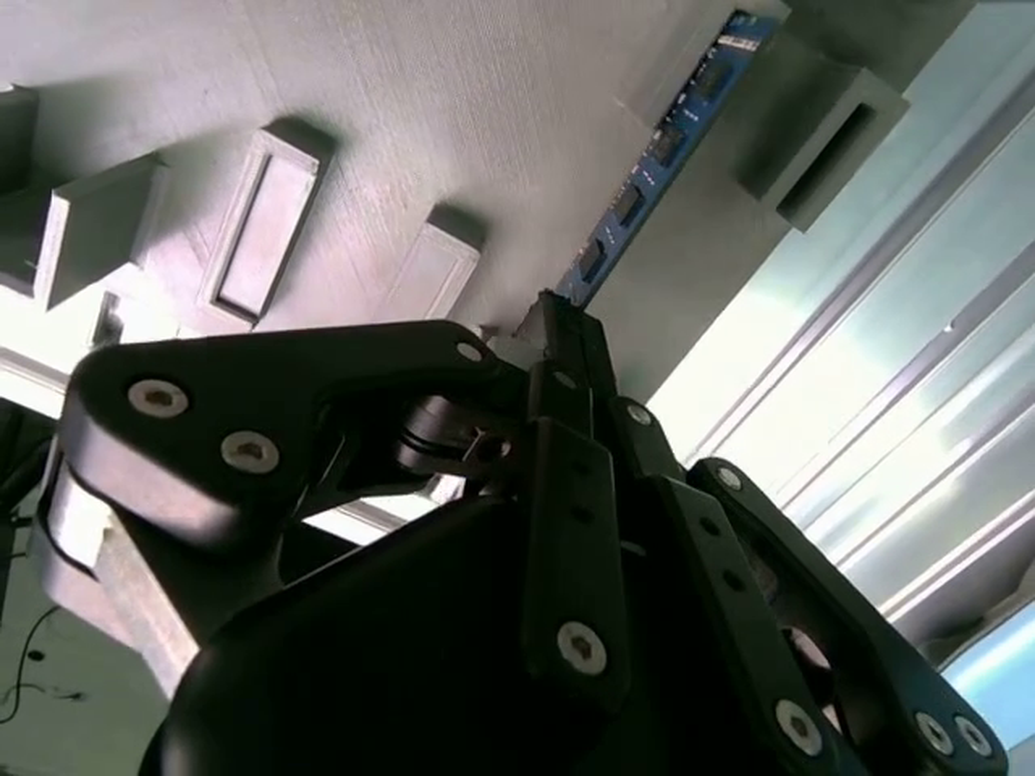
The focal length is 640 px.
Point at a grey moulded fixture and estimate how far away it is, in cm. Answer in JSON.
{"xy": [288, 154], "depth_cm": 16.2}
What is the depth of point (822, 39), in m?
0.15
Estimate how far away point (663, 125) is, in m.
0.16
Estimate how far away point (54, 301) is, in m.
0.16
